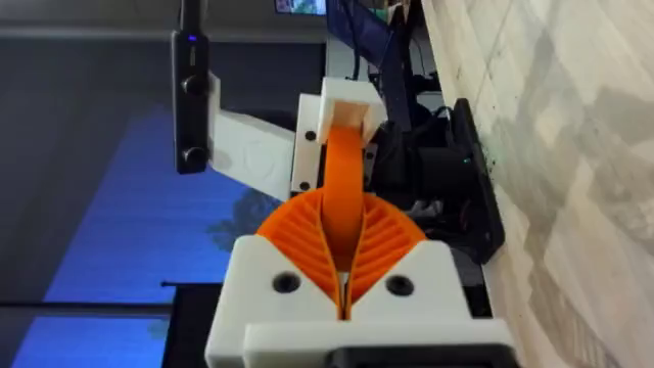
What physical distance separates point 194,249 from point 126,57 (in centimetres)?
188.7

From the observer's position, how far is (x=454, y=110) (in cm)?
50.7

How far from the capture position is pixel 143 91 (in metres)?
2.996

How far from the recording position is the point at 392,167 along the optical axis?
1.284 ft

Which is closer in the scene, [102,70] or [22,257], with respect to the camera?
[22,257]

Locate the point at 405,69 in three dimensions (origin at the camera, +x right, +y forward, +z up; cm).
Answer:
(18.9, 96.1, 28.2)

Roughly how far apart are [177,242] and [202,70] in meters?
2.301

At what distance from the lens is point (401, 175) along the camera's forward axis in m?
0.393

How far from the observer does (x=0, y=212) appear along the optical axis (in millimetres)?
2488

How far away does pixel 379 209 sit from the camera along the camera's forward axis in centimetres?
14.9

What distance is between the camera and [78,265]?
232.3cm

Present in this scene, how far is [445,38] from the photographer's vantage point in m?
0.607

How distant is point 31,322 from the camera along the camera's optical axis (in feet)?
7.121

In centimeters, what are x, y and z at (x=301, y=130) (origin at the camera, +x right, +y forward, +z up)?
(-2.2, 27.3, 3.5)

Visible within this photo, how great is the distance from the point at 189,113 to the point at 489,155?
31.7cm

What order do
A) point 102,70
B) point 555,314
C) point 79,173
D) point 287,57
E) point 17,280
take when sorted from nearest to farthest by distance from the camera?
point 555,314, point 17,280, point 79,173, point 102,70, point 287,57

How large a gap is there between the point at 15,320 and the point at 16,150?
4.066 feet

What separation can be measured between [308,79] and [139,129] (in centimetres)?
149.4

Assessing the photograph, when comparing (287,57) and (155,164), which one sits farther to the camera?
(287,57)

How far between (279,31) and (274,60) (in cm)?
36.0

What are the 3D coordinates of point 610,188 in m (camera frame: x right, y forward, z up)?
(0.174, 0.233, -0.006)

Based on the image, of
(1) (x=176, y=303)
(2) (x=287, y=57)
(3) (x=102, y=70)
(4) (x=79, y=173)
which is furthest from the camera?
(2) (x=287, y=57)

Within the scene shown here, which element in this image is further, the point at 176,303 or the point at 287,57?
the point at 287,57
